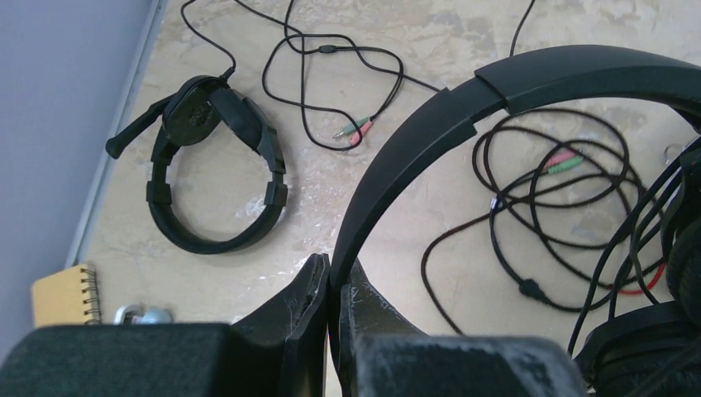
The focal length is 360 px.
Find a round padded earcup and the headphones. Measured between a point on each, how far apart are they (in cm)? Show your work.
Round padded earcup: pixel (684, 255), depth ~ 11.6 cm
Headphones: pixel (205, 103), depth ~ 39.8 cm
Offset across the image ~ 30.6 cm
Depth offset = 39.8 - 11.6 = 28.2 cm
Total distance = sqrt(offset across the image**2 + depth offset**2) = sqrt(30.6**2 + 28.2**2) = 41.6 cm
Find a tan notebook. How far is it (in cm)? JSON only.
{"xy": [64, 293], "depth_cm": 41.5}
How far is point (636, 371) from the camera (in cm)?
13.4
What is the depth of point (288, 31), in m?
0.451
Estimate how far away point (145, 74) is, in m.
0.478
